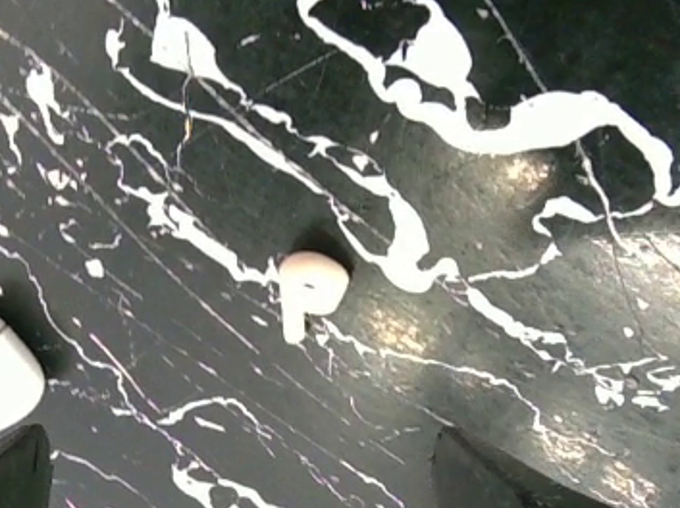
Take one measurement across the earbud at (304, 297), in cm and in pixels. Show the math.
Actual size ≈ 1.6 cm
Opposite edges: (280, 297), (343, 297)
Apparent size = 343 - 280 = 63 px
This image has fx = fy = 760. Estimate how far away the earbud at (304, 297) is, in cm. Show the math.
Distance from the camera = focal length * actual size / apparent size = 760 * 1.6 / 63 = 19.3 cm
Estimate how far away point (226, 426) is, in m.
0.254
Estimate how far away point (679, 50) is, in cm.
13.9
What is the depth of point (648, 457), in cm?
19.1
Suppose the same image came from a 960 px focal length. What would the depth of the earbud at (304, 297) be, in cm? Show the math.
Distance from the camera = focal length * actual size / apparent size = 960 * 1.6 / 63 = 24.4 cm
